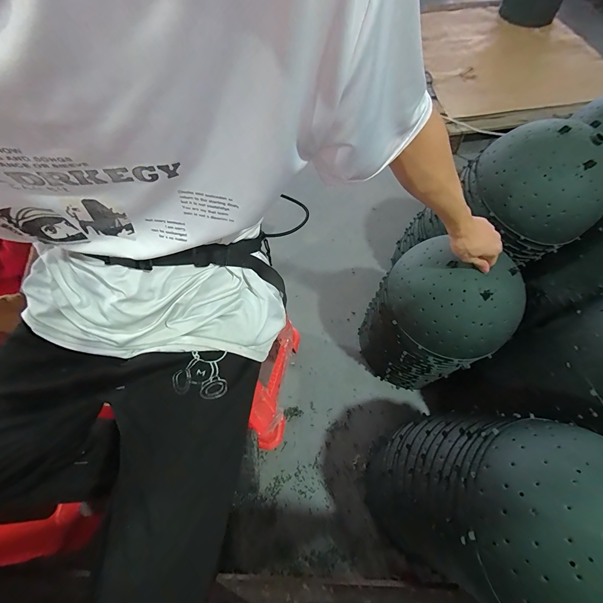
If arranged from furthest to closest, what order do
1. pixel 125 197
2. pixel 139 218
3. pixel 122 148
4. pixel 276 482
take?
pixel 276 482 → pixel 139 218 → pixel 125 197 → pixel 122 148

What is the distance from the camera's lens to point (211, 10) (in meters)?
0.161

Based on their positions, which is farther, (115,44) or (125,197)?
(125,197)

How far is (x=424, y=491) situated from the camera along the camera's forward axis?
1.841ft

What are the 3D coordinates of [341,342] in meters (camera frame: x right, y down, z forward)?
(0.139, 0.143, 1.072)

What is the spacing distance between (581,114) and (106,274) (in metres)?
1.183

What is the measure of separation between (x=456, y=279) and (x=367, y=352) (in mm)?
437

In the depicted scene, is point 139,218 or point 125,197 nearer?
point 125,197

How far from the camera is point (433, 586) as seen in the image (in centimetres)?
68.0

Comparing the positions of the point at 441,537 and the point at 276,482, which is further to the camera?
the point at 276,482

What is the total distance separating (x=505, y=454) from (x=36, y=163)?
650 millimetres

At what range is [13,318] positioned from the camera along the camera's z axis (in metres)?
0.689

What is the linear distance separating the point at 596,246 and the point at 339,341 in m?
0.710

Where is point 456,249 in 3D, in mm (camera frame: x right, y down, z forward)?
(289, -97, 574)

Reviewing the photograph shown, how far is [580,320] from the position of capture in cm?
57.5

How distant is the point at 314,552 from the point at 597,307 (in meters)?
0.864

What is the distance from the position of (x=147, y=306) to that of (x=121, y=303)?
29mm

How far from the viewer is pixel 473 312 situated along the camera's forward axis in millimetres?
621

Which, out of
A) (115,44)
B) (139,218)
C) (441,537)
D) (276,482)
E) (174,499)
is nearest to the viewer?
(115,44)

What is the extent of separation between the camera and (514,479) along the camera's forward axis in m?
0.432

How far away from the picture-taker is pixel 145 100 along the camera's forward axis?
19.2 centimetres

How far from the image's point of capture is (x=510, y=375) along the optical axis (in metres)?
0.684

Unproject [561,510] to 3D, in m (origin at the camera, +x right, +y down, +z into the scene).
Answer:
(0.325, 0.260, 0.385)
